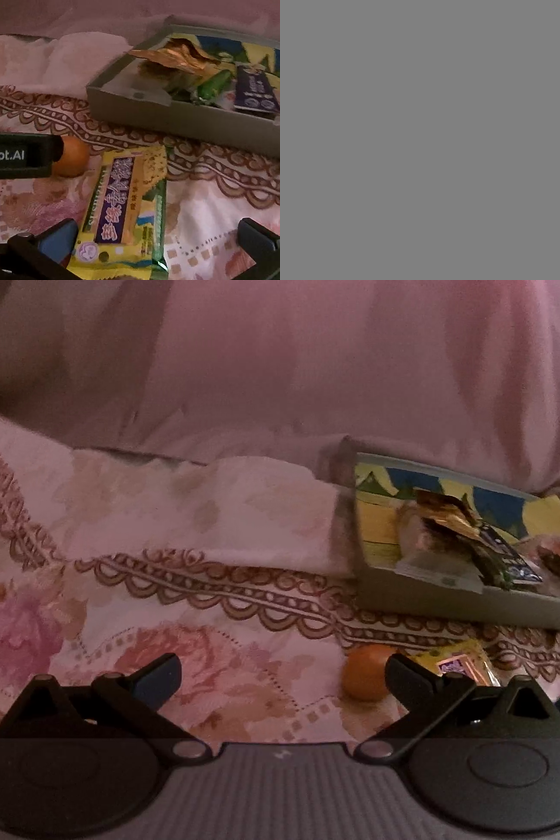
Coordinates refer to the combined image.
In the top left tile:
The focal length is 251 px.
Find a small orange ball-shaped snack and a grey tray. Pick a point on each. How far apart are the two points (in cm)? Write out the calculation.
Small orange ball-shaped snack: at (71, 156), depth ~ 18.5 cm
Grey tray: at (221, 120), depth ~ 18.4 cm
Difference across the image ~ 11.8 cm
Depth difference = 18.5 - 18.4 = 0.1 cm
Total distance = sqrt(difference across the image**2 + depth difference**2) = sqrt(11.8**2 + 0.1**2) = 11.8 cm
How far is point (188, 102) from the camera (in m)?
0.18
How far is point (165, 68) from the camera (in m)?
0.20
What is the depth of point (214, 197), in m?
0.17
